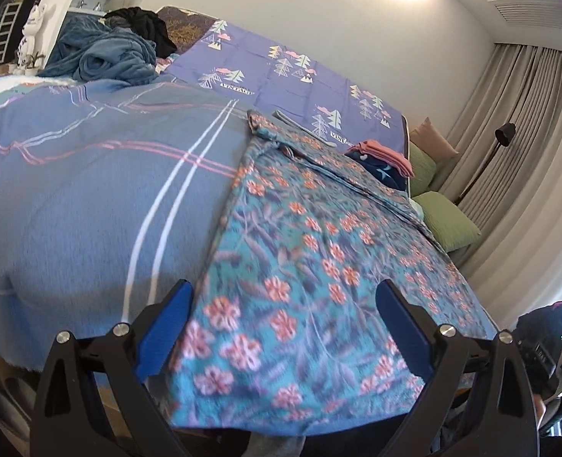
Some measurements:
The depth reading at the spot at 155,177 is 16.5 cm.
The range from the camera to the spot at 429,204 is 137.3 cm.
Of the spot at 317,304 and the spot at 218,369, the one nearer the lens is the spot at 218,369.
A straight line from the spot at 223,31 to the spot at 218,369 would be 167.6 cm long.
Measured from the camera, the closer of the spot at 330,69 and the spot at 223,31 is the spot at 223,31.
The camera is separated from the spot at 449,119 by 151.5 cm.
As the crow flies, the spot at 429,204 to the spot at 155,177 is 164.5 cm.
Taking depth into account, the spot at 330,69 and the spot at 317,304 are 172.0 cm apart.
